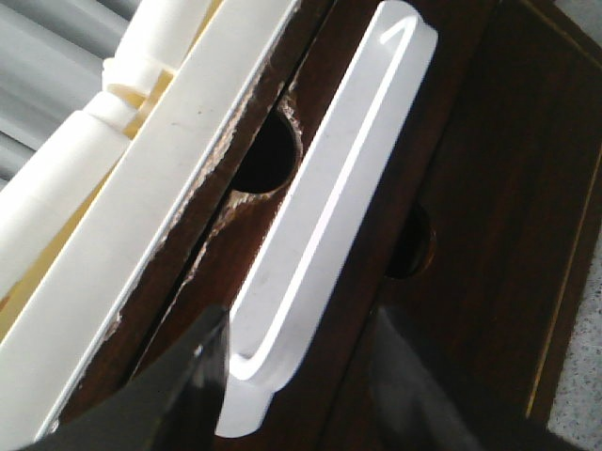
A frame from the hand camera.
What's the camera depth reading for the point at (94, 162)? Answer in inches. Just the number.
7.1
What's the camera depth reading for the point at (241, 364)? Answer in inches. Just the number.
6.5
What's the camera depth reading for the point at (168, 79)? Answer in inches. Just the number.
7.7
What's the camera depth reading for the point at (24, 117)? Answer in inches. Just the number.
26.7
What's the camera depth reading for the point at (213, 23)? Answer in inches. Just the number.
7.9
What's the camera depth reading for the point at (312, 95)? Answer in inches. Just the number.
8.3
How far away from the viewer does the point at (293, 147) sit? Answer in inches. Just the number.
8.1
